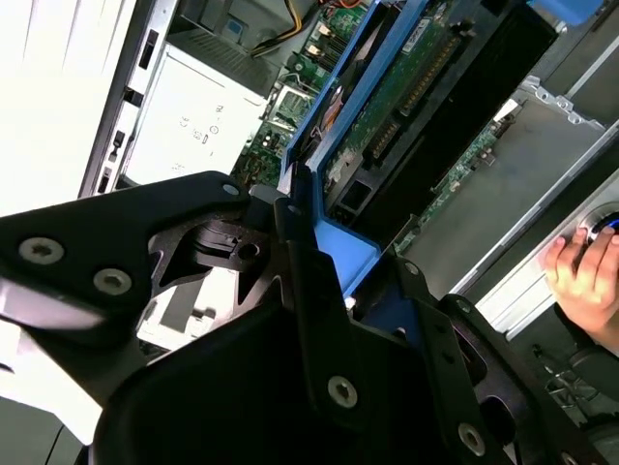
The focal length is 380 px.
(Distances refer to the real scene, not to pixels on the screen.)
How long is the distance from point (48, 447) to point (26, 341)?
1416 millimetres

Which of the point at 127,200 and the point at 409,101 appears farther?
the point at 409,101

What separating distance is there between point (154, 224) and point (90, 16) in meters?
0.43

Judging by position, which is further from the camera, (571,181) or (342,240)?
(571,181)

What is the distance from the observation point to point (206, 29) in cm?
38.1

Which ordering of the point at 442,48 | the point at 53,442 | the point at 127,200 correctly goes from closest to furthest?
the point at 127,200
the point at 442,48
the point at 53,442

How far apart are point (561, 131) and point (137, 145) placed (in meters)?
0.38

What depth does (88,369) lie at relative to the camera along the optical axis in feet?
0.21

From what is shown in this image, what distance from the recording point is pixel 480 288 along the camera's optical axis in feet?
1.16

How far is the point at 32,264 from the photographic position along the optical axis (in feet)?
0.20

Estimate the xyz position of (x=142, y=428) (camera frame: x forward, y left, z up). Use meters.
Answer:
(0.053, 0.023, -0.028)

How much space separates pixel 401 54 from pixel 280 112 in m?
0.31

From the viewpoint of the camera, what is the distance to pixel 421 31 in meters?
0.12

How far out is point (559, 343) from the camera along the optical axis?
5.832 ft

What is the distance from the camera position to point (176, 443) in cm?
5.4

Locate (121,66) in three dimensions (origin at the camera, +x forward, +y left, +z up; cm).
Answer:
(26.2, 12.9, 11.3)

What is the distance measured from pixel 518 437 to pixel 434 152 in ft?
0.26

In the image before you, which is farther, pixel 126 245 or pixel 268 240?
pixel 268 240

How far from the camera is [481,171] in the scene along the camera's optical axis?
44.6 centimetres

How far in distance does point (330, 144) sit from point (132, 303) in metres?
0.11

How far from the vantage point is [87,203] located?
3.11 inches

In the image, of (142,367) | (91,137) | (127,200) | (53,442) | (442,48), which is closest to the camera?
(142,367)

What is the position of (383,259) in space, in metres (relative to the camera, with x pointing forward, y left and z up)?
(0.136, -0.027, -0.010)
